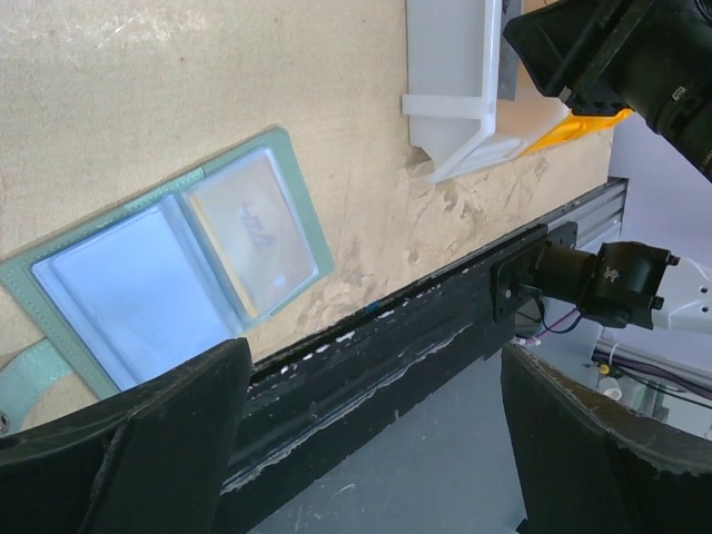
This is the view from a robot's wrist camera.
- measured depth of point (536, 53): 317 millimeters
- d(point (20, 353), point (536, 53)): 344 millimeters
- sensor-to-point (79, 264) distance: 235 millimeters
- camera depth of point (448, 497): 558 millimeters
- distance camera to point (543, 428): 101 millimeters
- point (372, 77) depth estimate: 331 millimeters
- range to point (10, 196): 214 millimeters
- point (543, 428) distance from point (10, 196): 227 millimeters
